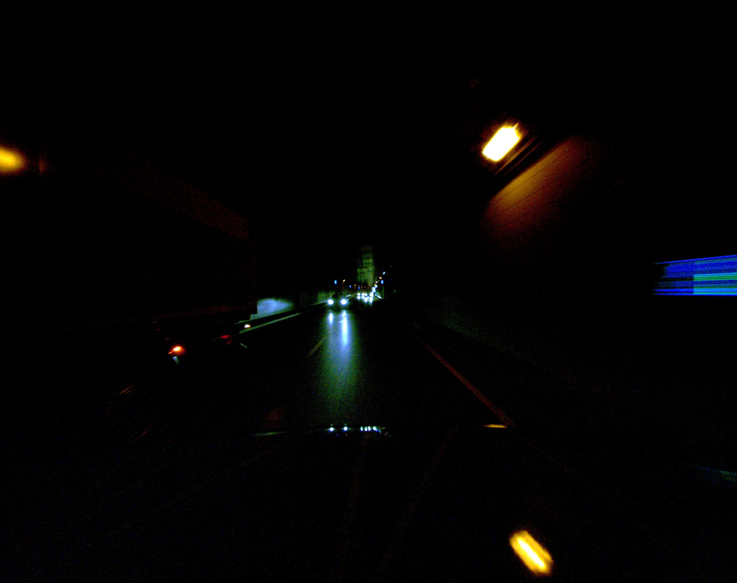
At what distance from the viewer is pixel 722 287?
2.01m

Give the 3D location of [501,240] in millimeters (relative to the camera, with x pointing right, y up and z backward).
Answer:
(2726, 1115, -5345)

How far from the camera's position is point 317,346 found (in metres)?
8.06

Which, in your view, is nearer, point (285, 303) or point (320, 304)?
point (285, 303)

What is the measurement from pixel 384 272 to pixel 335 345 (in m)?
30.1

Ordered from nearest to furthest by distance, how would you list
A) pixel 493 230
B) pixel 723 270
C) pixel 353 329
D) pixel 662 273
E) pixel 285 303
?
pixel 723 270 → pixel 662 273 → pixel 493 230 → pixel 353 329 → pixel 285 303

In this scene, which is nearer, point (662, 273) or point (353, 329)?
point (662, 273)

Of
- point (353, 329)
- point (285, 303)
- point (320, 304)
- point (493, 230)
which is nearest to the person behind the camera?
point (493, 230)

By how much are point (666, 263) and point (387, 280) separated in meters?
36.0

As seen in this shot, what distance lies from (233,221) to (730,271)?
17.8 feet

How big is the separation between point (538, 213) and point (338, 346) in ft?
19.8

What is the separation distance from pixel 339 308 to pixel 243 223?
22.1 m

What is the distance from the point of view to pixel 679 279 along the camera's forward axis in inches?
89.3

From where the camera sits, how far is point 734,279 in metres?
1.94

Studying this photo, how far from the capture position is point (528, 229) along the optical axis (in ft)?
14.5

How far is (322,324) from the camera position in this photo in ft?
44.3

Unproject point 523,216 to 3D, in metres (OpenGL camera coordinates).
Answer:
(2.75, 1.39, -4.62)

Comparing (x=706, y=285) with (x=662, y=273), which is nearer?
(x=706, y=285)

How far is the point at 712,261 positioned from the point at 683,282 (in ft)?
0.83

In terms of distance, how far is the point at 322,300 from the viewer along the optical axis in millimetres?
33441

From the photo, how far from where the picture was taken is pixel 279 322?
14.5 metres

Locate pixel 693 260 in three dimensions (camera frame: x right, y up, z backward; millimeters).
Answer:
(2723, 287, -2177)

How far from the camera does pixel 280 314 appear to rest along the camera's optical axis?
17.7 meters
